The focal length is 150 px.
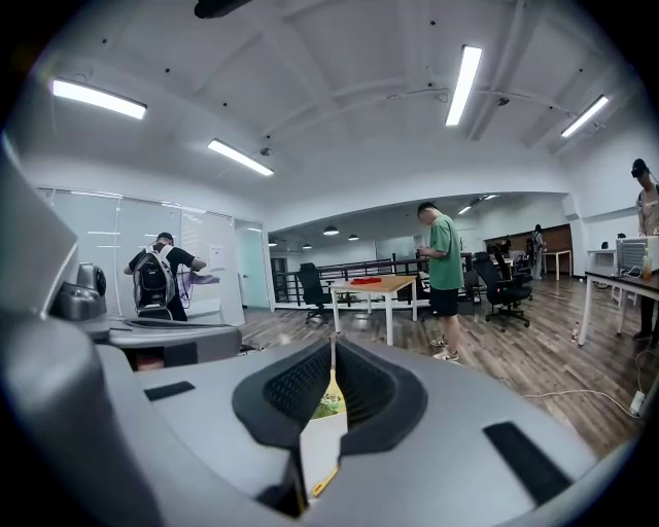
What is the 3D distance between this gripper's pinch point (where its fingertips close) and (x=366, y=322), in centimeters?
264.0

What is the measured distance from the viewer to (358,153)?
3054 mm

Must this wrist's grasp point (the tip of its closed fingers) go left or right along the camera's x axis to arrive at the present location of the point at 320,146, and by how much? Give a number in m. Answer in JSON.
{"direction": "left", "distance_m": 0.268}

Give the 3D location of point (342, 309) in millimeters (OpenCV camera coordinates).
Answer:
(199, 1024, 3334)

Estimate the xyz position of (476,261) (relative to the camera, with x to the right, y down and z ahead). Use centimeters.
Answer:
(219.5, -0.9, 191.0)

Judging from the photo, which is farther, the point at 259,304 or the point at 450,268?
the point at 259,304

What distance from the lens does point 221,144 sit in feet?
4.97

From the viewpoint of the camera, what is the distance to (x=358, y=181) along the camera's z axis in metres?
3.11

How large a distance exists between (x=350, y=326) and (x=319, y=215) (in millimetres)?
2425

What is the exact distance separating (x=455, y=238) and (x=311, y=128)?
306.6cm

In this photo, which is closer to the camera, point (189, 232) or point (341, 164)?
point (189, 232)

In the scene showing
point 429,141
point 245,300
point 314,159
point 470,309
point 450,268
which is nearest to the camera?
point 450,268

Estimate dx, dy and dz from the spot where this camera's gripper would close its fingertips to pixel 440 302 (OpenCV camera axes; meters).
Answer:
(0.988, 0.311, 1.145)

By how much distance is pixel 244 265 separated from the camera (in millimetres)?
4013

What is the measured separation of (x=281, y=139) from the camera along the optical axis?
2569 mm

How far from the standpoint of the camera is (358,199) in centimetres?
313.3

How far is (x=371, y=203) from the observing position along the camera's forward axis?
3.05 meters

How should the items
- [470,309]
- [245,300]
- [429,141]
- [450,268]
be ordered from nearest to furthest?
[450,268]
[470,309]
[429,141]
[245,300]

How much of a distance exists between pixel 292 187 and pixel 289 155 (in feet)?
2.62

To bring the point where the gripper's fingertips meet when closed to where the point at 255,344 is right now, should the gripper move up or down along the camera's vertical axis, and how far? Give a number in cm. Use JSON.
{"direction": "down", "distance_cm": 119.4}

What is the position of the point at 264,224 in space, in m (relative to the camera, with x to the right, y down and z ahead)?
(-1.862, -1.016, 3.948)

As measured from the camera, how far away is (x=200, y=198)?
7.694ft

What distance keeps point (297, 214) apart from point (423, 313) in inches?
135.82

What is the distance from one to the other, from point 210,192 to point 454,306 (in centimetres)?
424.7

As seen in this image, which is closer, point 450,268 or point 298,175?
point 450,268

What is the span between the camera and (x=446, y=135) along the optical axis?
7.703 feet

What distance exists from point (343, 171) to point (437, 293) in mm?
3114
